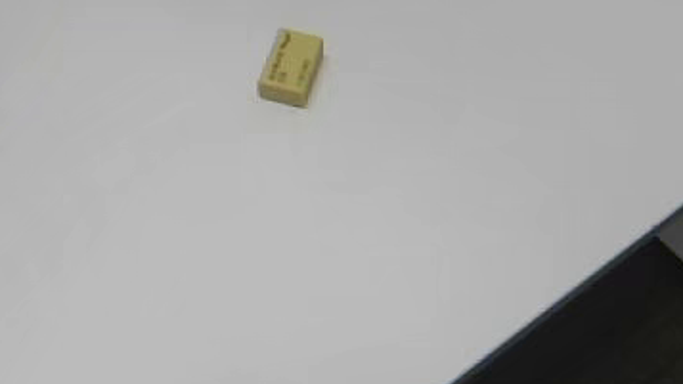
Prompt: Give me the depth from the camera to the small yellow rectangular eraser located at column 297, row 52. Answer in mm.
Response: 406 millimetres or so.

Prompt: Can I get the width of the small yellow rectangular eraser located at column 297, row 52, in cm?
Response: Probably around 2.1 centimetres.

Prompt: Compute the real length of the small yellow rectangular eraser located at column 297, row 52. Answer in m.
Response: Maybe 0.033 metres.

